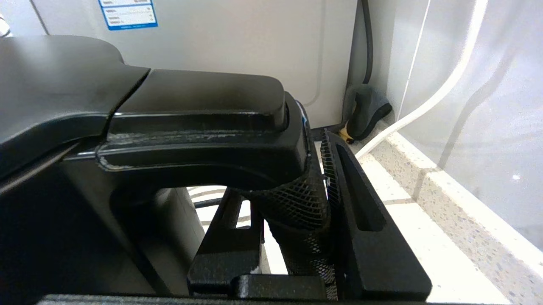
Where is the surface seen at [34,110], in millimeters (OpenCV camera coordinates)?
(-52, -10, 59)

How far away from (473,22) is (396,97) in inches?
5.18

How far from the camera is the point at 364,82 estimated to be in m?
0.351

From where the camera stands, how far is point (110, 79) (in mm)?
73

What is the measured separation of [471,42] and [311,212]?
0.211 m

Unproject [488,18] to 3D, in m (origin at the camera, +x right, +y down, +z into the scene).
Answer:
(0.165, -0.105, 0.209)

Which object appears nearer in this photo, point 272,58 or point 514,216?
point 514,216

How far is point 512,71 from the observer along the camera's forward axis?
19.9 cm

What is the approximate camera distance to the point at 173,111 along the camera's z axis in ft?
0.199

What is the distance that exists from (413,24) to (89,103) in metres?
0.311

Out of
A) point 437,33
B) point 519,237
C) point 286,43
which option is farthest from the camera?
point 286,43

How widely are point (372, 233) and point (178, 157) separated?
5.4cm

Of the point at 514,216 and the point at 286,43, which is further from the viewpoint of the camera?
the point at 286,43

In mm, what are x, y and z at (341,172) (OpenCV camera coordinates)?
(24, 6, 98)

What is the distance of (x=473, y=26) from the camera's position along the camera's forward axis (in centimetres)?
19.4

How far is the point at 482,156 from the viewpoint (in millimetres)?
232

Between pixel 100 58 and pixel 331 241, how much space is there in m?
0.093

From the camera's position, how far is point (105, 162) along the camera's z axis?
0.199 feet

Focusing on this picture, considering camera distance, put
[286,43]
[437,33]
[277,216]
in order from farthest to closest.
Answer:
[286,43], [437,33], [277,216]

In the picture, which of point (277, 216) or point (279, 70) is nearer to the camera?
point (277, 216)

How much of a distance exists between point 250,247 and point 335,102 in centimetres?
31.6

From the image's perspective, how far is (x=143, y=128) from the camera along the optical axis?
0.200 feet

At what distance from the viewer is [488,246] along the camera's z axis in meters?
0.224
